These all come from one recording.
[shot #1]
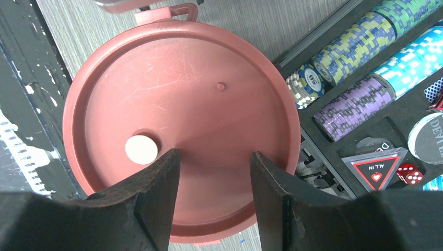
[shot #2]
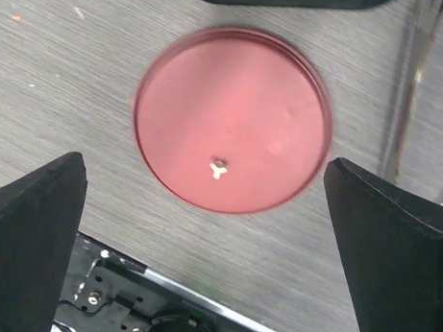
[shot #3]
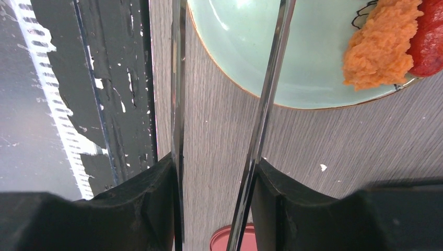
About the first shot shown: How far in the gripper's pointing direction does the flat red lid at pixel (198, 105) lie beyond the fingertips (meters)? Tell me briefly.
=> 0.018 metres forward.
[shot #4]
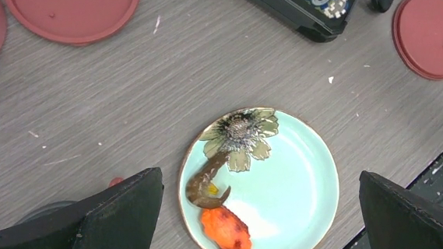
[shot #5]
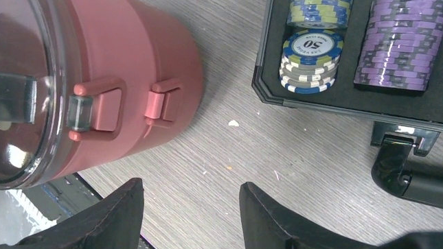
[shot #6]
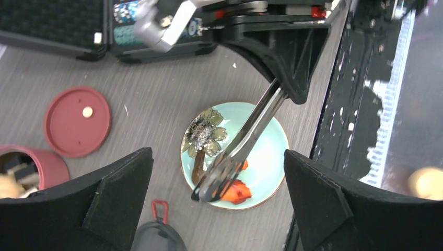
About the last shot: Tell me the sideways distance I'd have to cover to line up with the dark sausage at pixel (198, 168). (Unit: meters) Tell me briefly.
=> 0.039 metres to the left, approximately.
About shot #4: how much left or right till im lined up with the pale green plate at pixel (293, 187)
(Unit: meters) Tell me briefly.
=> Roughly 0.039 metres to the right.
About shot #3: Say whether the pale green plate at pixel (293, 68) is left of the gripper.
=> No
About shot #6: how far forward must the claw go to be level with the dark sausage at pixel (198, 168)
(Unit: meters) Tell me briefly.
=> 0.124 metres along the approach axis.
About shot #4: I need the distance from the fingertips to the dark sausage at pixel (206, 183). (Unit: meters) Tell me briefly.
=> Around 0.247 metres, I'd say.
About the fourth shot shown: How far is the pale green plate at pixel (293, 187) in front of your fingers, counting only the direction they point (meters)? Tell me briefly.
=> The pale green plate at pixel (293, 187): 0.143 metres.
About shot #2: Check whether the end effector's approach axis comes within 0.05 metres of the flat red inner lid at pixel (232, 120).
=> No
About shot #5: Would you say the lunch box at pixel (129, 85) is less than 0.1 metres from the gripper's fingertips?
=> Yes
